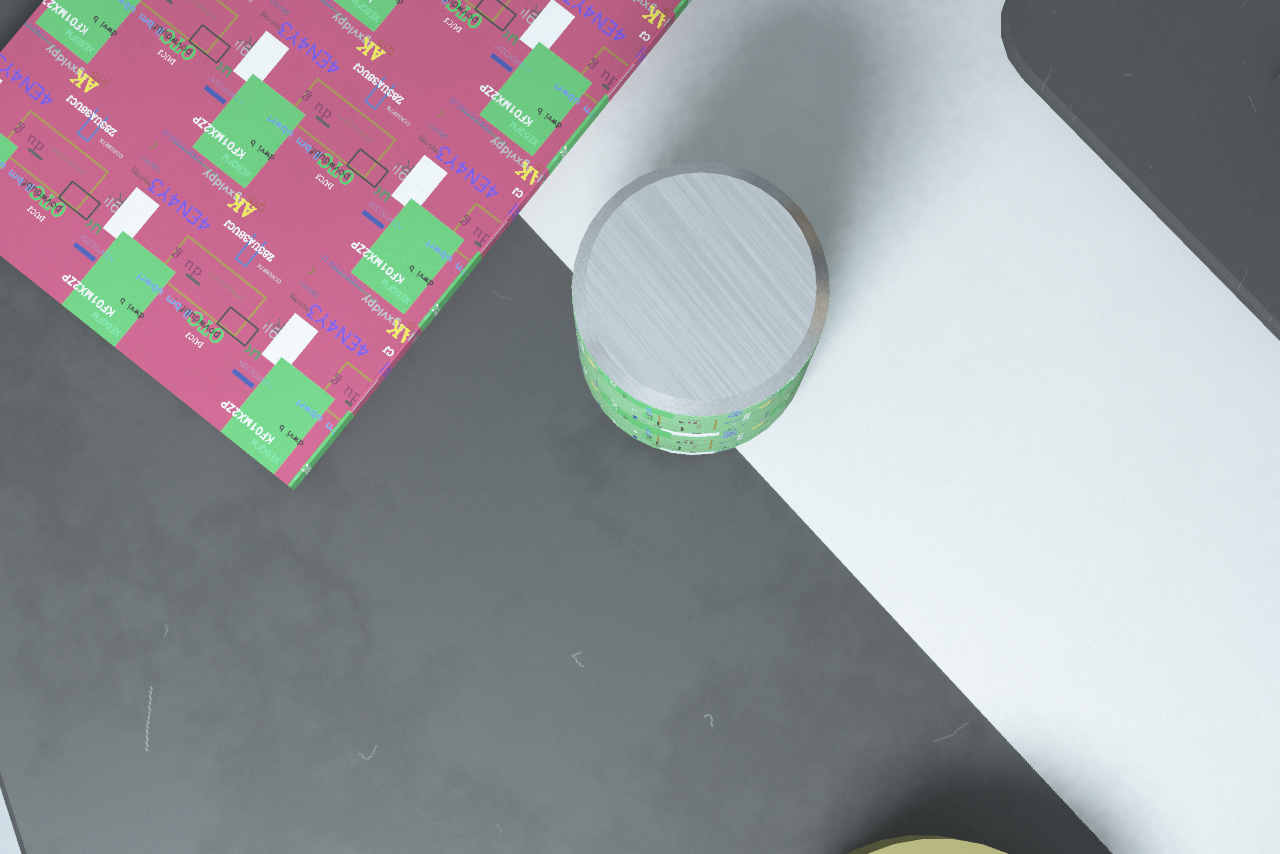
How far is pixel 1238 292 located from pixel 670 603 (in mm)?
208

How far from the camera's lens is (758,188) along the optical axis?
2.717 feet

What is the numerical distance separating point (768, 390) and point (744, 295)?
2.8 cm

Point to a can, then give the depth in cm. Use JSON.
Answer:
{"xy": [698, 306], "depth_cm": 82.4}

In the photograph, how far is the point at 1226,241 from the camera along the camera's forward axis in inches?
36.54

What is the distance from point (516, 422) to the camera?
0.933 m

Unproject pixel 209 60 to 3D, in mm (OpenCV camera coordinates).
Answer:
(-139, -118, 934)

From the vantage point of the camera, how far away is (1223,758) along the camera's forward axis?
919 millimetres

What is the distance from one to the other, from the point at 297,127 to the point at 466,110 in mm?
55

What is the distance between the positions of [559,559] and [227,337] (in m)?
0.128

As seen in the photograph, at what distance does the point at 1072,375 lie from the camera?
0.933 meters

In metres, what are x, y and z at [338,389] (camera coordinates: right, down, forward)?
(-0.096, -0.012, 0.921)

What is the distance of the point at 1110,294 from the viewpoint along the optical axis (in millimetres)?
936

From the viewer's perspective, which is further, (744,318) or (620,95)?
(620,95)

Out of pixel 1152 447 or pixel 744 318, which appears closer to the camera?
pixel 744 318

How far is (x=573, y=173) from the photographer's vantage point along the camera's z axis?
0.941 m

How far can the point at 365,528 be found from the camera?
929mm
